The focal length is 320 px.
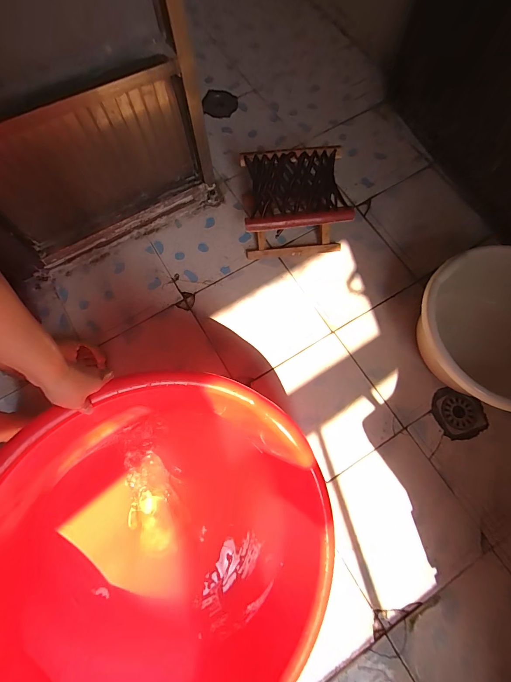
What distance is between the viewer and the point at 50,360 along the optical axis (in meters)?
0.367

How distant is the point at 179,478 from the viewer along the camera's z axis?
0.667m

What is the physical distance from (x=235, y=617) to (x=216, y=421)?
14.62 inches

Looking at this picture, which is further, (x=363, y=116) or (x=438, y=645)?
(x=363, y=116)

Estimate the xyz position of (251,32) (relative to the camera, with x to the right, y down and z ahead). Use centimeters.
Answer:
(-1.4, -117.3, 121.5)

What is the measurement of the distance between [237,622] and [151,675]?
0.161m

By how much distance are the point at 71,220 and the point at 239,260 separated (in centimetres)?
46.6

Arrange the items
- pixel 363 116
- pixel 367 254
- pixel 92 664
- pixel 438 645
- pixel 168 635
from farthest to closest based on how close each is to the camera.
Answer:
1. pixel 363 116
2. pixel 367 254
3. pixel 438 645
4. pixel 168 635
5. pixel 92 664

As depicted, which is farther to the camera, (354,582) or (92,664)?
(354,582)

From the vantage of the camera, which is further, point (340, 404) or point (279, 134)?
point (279, 134)

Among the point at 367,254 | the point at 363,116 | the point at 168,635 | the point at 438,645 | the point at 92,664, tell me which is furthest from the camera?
the point at 363,116

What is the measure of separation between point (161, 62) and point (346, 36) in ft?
3.245

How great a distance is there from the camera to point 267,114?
1.105m

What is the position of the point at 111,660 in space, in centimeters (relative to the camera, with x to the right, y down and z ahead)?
(-24.9, 55.2, 55.3)

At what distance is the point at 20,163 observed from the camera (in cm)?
70.5

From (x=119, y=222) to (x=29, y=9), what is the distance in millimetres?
428

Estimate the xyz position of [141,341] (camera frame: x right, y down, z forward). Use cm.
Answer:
(-31.2, 0.1, 87.8)

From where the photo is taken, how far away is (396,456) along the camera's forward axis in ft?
2.562

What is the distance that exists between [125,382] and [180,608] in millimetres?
478

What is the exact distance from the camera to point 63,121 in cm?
65.9

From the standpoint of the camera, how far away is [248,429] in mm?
653

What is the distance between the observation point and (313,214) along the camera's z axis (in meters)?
0.791

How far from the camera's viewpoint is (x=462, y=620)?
2.212ft
